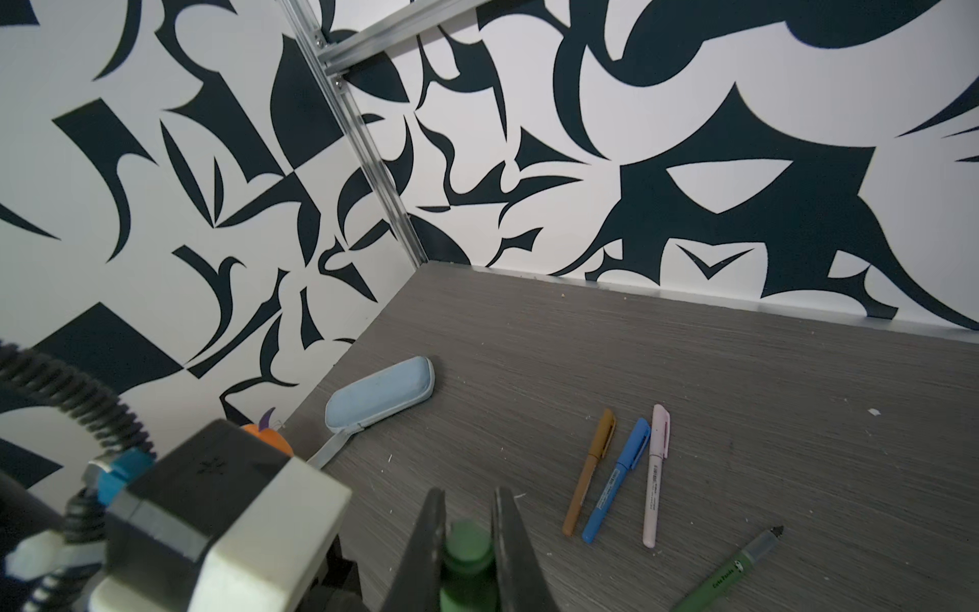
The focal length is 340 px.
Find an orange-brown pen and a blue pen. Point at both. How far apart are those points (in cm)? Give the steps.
Orange-brown pen: at (607, 426), depth ~ 40.4 cm
Blue pen: at (637, 442), depth ~ 37.9 cm
Difference across the image ~ 2.6 cm
Depth difference = 40.4 - 37.9 = 2.5 cm
Distance = sqrt(difference across the image**2 + depth difference**2) = sqrt(2.6**2 + 2.5**2) = 3.6 cm
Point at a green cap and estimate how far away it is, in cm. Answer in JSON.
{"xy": [467, 559], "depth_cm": 7.6}
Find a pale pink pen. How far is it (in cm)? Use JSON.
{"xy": [661, 417], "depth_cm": 38.7}
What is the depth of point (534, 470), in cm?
40.6
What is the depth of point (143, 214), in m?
0.470
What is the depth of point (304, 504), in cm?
8.9
